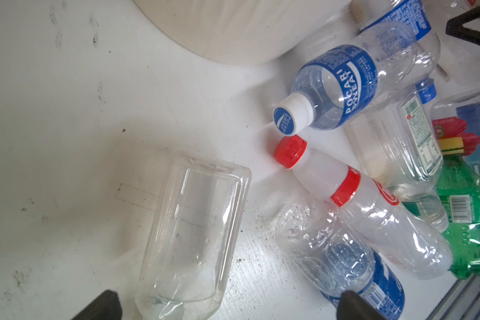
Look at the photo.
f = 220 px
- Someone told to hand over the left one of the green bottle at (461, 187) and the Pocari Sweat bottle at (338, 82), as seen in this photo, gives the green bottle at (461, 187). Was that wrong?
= yes
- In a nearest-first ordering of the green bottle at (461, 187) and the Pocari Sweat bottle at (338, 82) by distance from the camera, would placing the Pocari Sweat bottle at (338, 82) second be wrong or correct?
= wrong
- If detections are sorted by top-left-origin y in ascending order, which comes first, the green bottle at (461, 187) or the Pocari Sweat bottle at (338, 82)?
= the Pocari Sweat bottle
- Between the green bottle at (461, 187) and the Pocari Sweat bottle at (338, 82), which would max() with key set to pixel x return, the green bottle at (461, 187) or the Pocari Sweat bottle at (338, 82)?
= the green bottle
